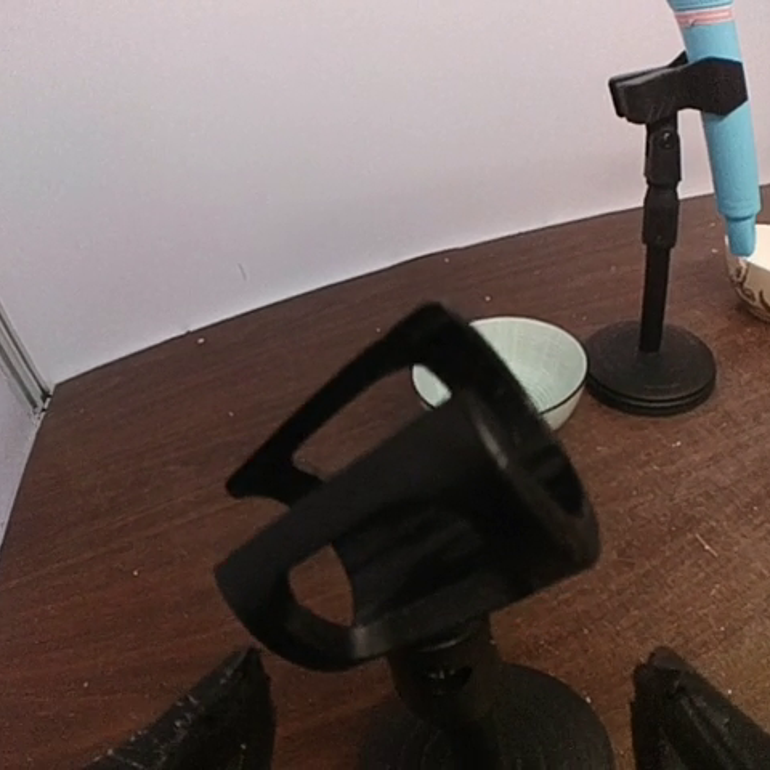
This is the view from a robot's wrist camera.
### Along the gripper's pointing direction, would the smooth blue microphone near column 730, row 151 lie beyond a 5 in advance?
yes

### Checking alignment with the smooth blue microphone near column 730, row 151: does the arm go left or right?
right

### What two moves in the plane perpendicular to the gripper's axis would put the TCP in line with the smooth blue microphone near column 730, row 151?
right 6.8 in; up 4.4 in

